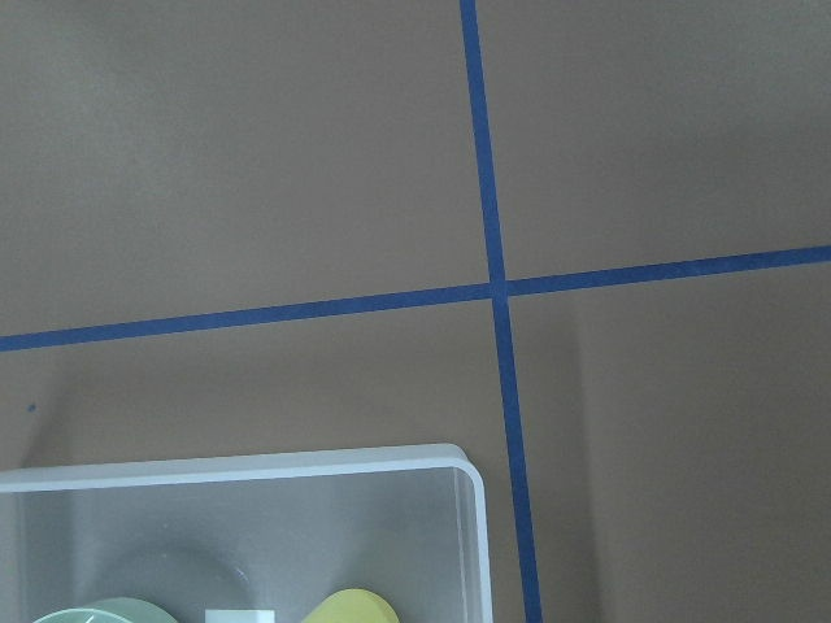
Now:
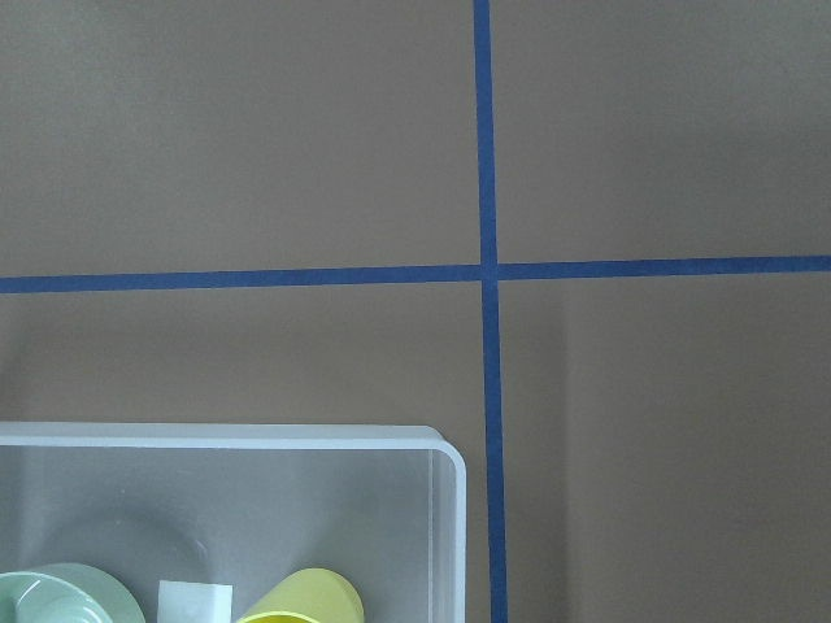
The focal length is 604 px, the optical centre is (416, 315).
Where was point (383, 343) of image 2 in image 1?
[401, 366]
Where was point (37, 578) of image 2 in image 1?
[90, 613]
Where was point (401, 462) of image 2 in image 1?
[427, 481]
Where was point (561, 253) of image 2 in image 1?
[567, 265]
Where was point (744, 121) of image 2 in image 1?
[738, 120]
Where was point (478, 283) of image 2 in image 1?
[489, 301]
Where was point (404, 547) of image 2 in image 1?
[436, 563]
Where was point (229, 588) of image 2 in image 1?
[271, 613]
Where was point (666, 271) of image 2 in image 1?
[673, 274]
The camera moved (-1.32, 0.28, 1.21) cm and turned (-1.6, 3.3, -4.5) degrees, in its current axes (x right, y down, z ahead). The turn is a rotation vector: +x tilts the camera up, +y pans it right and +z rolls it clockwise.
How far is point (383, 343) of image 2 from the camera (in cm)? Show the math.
Same point in image 1: (401, 366)
Lens distortion: small
Without the rotation = (401, 366) rotated by (1.6, -3.3, 4.5) degrees = (363, 346)
Parallax in x = 363 - 383 = -20 px
Pixels from centre = 363 - 416 = -53 px
Depth = (focal length × move right - pixels from centre × move ahead) / parallax = (604 × (-1.32) - (-53) × 1.21) / (-20) = (-797.28 - (-64.13)) / (-20) = -733.15 / (-20) = 36.7 cm
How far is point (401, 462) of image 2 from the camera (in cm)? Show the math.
Same point in image 1: (427, 481)
Lens distortion: small
Without the rotation = (427, 481) rotated by (1.6, -3.3, 4.5) degrees = (380, 462)
Parallax in x = 380 - 401 = -21 px
Pixels from centre = 380 - 416 = -36 px
Depth = (focal length × move right - pixels from centre × move ahead) / parallax = (604 × (-1.32) - (-36) × 1.21) / (-21) = (-797.28 - (-43.56)) / (-21) = -753.72 / (-21) = 35.9 cm
